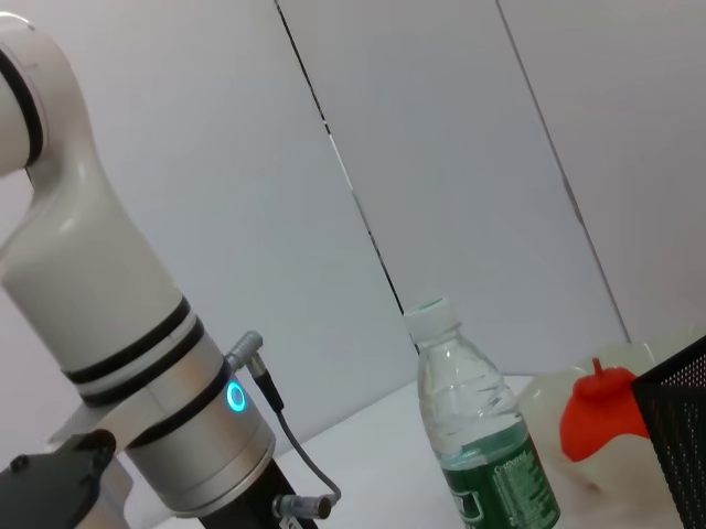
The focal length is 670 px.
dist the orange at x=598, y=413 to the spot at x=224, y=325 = 55cm
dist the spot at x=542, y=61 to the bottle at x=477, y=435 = 38cm
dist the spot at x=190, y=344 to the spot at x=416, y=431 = 48cm
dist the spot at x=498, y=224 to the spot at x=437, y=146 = 12cm
